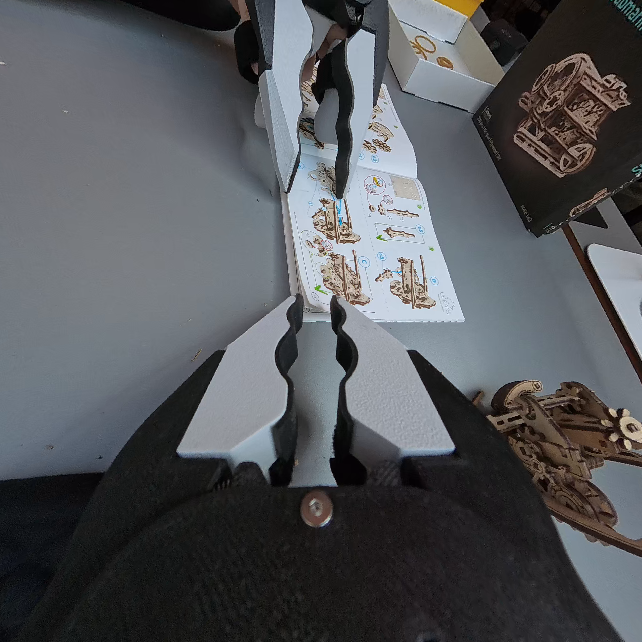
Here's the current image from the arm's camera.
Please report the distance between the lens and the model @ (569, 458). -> 0.121 metres
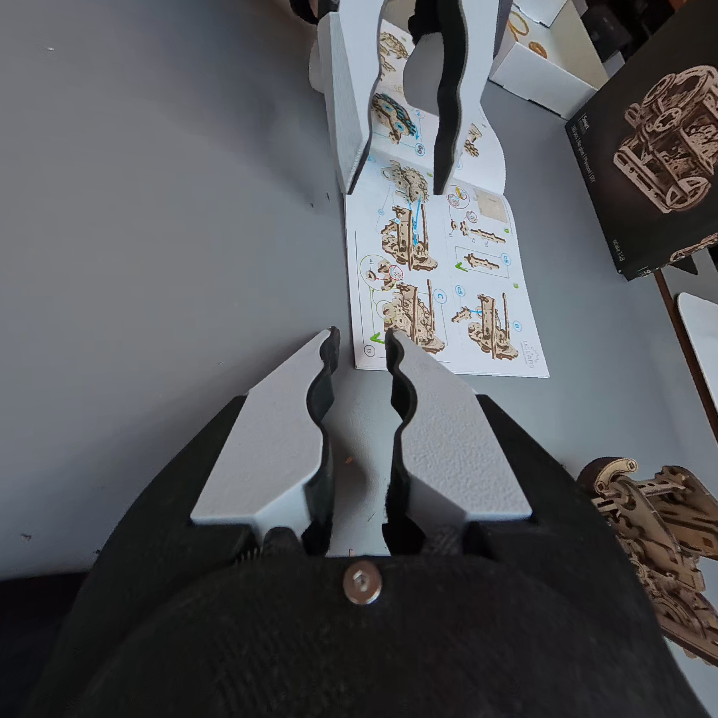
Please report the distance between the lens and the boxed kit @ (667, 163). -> 0.264 metres
